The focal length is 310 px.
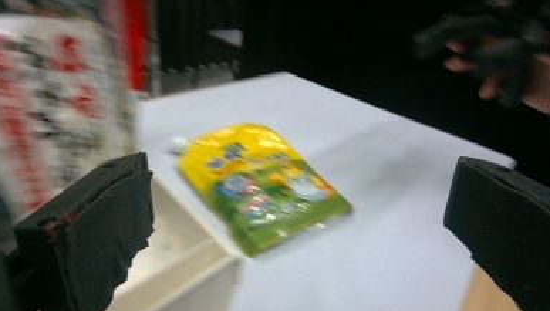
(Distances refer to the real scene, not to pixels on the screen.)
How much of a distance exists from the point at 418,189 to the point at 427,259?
12.3 centimetres

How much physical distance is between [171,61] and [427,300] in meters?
2.446

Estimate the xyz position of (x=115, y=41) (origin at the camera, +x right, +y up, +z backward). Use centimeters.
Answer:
(-10.9, 7.8, -20.9)

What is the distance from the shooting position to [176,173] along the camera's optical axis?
14.03 inches

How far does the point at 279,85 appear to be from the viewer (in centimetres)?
67.2

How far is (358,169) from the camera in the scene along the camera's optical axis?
1.384ft

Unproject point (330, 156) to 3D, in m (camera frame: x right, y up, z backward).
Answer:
(0.079, -0.002, -0.441)

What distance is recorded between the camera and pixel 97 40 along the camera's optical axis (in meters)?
0.189

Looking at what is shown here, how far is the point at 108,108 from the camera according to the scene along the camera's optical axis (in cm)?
20.3

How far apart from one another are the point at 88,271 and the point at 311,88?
25.98 inches

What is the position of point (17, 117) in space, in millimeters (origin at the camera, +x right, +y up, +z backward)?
(-116, 17, -136)

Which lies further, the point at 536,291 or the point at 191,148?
the point at 191,148

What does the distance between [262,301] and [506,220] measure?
0.201 metres

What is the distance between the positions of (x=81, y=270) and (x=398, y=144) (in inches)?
20.24

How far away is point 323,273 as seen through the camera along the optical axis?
0.268m

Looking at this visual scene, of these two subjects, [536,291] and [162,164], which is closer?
[536,291]

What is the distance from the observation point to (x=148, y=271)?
0.236m

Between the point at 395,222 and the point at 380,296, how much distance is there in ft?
0.345

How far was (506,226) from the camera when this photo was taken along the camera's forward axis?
7.3 cm

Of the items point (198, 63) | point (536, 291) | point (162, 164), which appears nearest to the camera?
point (536, 291)

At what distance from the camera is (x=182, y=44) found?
2.345 meters

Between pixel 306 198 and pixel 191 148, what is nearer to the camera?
pixel 306 198

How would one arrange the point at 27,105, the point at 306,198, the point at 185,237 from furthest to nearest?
the point at 306,198 > the point at 185,237 > the point at 27,105
